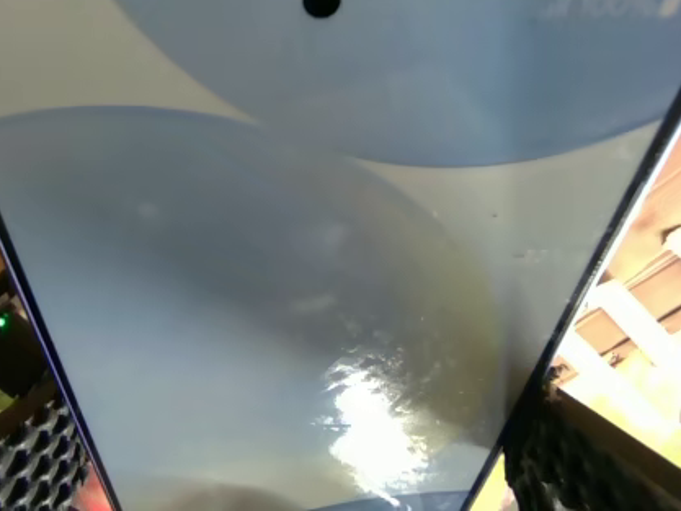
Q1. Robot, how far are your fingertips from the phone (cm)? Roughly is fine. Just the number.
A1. 6

